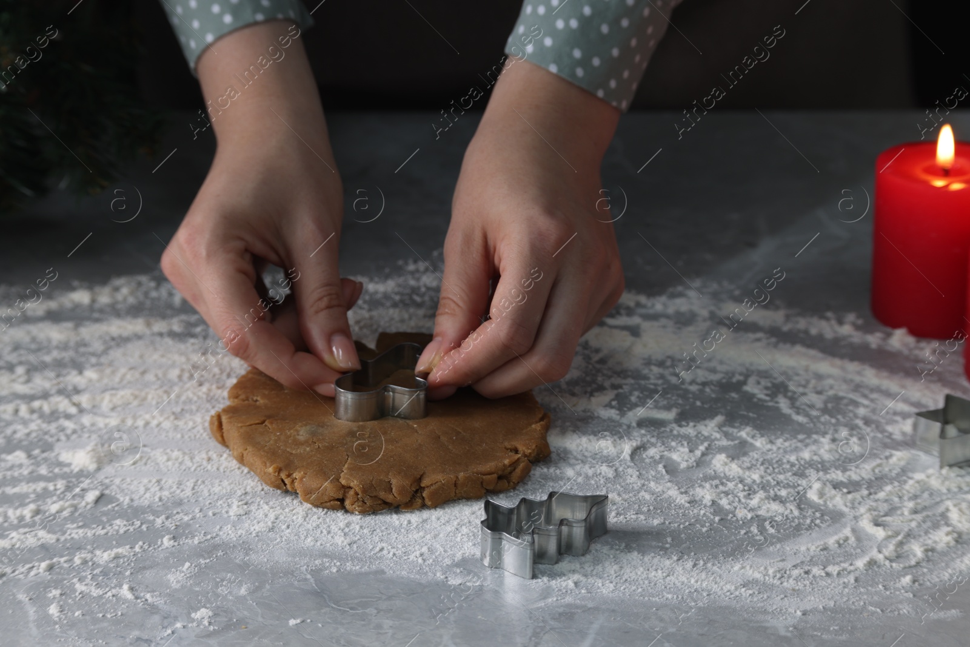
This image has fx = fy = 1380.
From the camera, how far is the rolled out dough near (381, 446)? In centimeters, please.
roughly 65.5 centimetres
How far is the metal cookie cutter near (541, 530) from the rolled out dough near (381, 446)? In centimeters, please.
roughly 9.8 centimetres
What's the depth of the metal cookie cutter near (541, 530) in this frame? In centimeters, please.
roughly 59.9 centimetres
how far away is the spot at pixel (224, 497) from the camera in this shot
In centimeters, please.
roughly 64.4 centimetres
How far from the camera would you say the spot at pixel (211, 465) is? In centimeters, please.
roughly 66.6 centimetres
Say how far the spot at pixel (279, 426) is from the spot at pixel (211, 465). In centimeters, please.
roughly 3.7 centimetres
